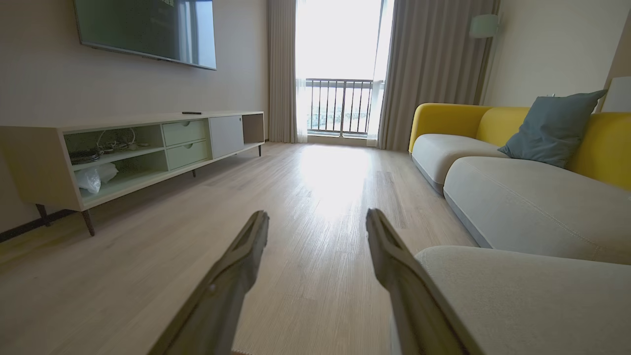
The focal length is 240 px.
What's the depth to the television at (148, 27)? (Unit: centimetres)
Depth: 157.5 centimetres.
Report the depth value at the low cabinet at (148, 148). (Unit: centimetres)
141.5 centimetres.
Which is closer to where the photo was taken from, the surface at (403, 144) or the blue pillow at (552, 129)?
The blue pillow at (552, 129) is nearer the lens.
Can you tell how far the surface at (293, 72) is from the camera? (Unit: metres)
It's about 3.627 metres away.
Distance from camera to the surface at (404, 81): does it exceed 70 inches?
yes
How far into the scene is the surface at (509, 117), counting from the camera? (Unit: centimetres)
Depth: 196.9 centimetres.
